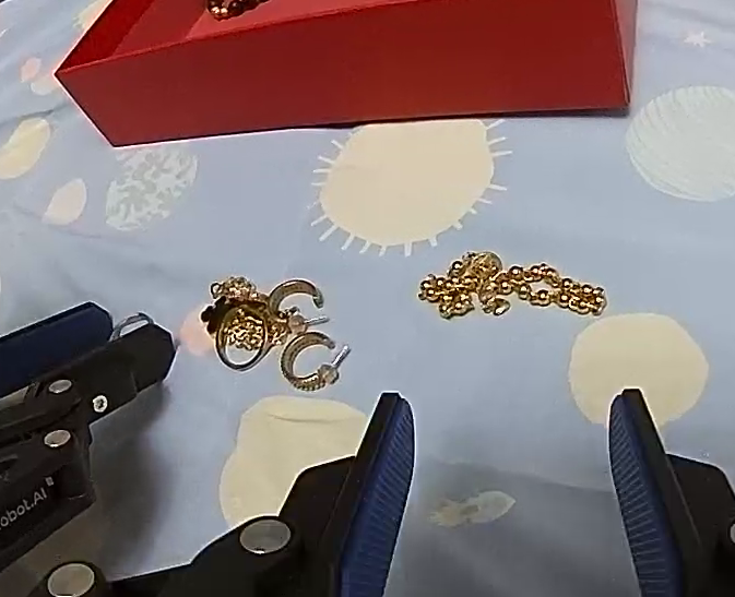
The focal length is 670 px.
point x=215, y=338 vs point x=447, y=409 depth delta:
4.4 centimetres
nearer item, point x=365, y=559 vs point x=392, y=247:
point x=365, y=559
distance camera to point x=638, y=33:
21.7 centimetres
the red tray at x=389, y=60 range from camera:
21.0 centimetres
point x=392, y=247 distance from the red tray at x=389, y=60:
6.1 centimetres
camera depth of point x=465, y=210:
20.6 centimetres
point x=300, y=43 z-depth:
21.5 centimetres
